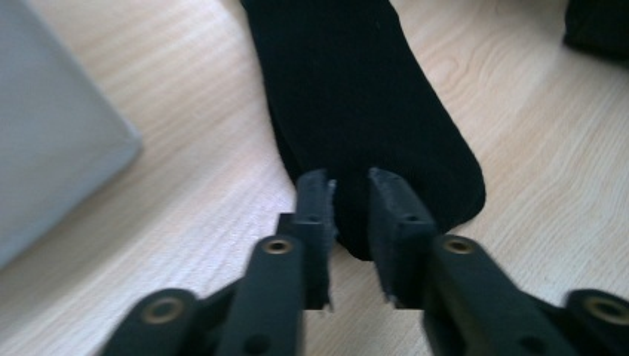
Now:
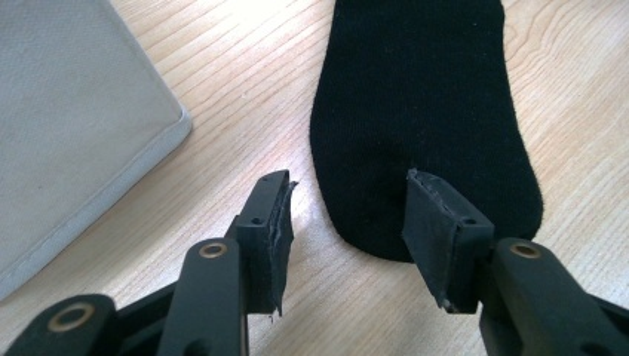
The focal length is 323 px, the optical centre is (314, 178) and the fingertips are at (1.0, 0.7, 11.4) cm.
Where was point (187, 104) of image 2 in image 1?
[138, 124]
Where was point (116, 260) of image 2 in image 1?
[52, 287]
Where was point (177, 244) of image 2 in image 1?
[122, 268]
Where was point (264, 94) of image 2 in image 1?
[218, 114]
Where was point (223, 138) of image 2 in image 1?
[174, 158]
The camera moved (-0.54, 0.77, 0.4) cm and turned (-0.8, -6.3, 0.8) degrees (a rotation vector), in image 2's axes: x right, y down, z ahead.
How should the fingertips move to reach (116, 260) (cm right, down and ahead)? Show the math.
Match in image 1: (52, 287)
Lens distortion: small
With the camera's turn undone = (52, 287) rotated by (0.8, 6.3, -0.8) degrees = (109, 277)
Parallax in y = 277 - 260 = 17 px
Pixels from centre = 277 - 178 = 99 px
Depth = (focal length * move down - pixels from centre * move ahead) / parallax = (323 * 0.77 - 99 * 0.4) / 17 = (248.71 - 39.6) / 17 = 209.11 / 17 = 12.3 cm
Right of the camera = (x - centre x) * depth / focal length = (116 - 314) * 12.3 / 323 = -7.5 cm
Down from the camera = (y - centre y) * depth / focal length = (260 - 178) * 12.3 / 323 = 3.1 cm
From the fingertips = (right, down, depth) - fingertips = (-7.5, 3.1, 12.3) - (1.0, 0.7, 11.4) = (-8.5, 2.4, 0.9) cm
Between the fingers? no
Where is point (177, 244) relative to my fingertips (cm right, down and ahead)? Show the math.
Match in image 1: (122, 268)
Lens distortion: small
With the camera's turn undone = (122, 268) rotated by (0.8, 6.3, -0.8) degrees = (169, 261)
Parallax in y = 261 - 244 = 17 px
Pixels from centre = 261 - 178 = 83 px
Depth = (focal length * move down - pixels from centre * move ahead) / parallax = (323 * 0.77 - 83 * 0.4) / 17 = (248.71 - 33.2) / 17 = 215.51 / 17 = 12.7 cm
Right of the camera = (x - centre x) * depth / focal length = (177 - 314) * 12.7 / 323 = -5.4 cm
Down from the camera = (y - centre y) * depth / focal length = (244 - 178) * 12.7 / 323 = 2.6 cm
From the fingertips = (right, down, depth) - fingertips = (-5.4, 2.6, 12.7) - (1.0, 0.7, 11.4) = (-6.4, 1.9, 1.3) cm
Between the fingers? no
